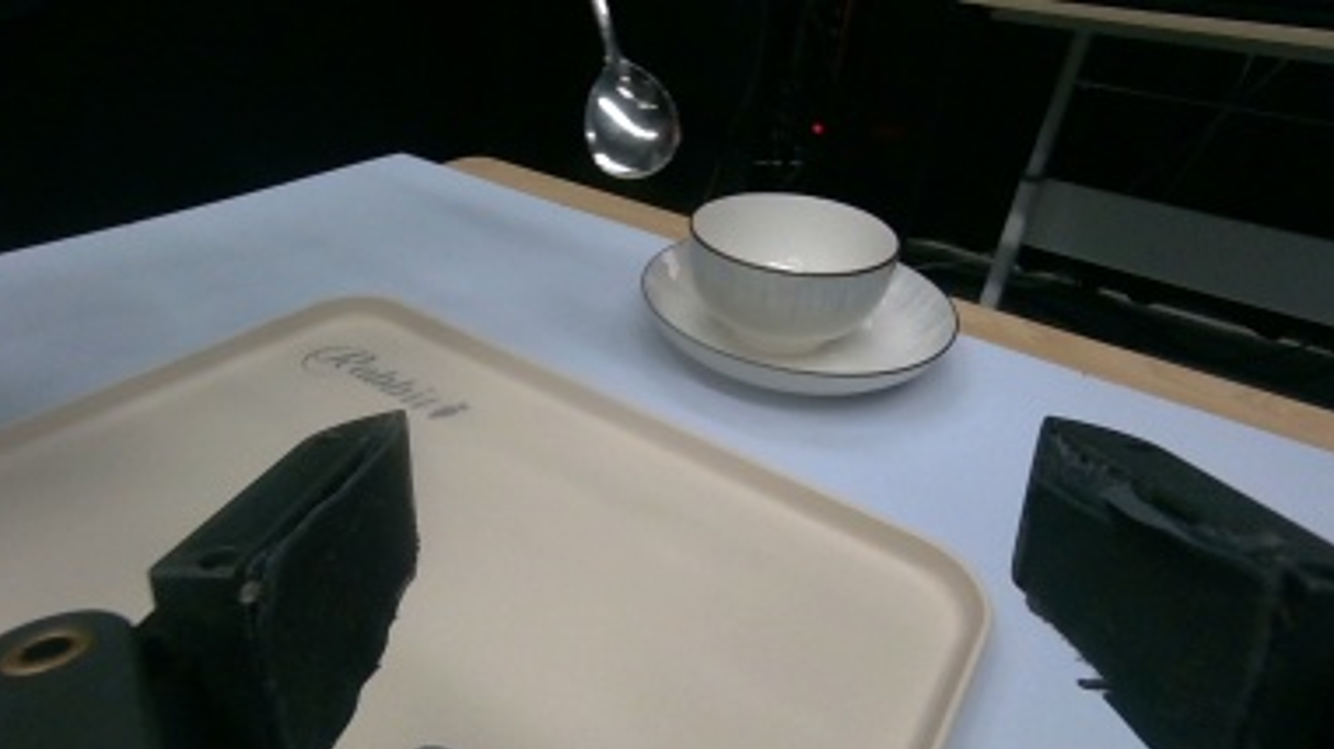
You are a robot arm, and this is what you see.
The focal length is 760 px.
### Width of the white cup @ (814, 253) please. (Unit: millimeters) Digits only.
102

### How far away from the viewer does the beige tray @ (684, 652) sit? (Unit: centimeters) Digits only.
26.5

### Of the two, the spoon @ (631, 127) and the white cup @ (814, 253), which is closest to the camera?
spoon

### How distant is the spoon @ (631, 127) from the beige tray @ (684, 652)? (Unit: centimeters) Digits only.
20.8

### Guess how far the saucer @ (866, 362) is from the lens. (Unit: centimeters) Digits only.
41.8

